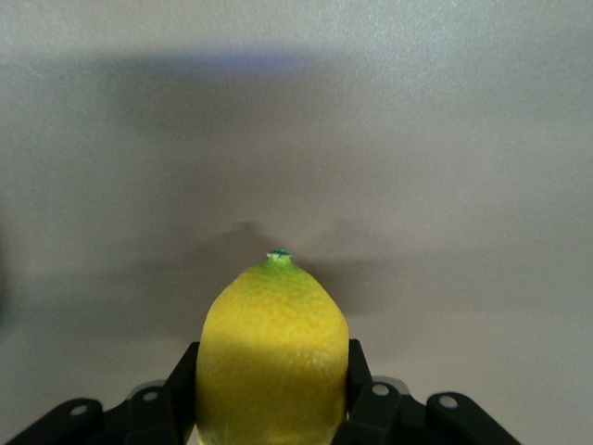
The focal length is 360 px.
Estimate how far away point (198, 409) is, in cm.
12.4
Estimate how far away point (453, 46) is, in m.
0.145
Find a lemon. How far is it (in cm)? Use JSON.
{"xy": [272, 362], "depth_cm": 11.5}
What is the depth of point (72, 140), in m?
0.162
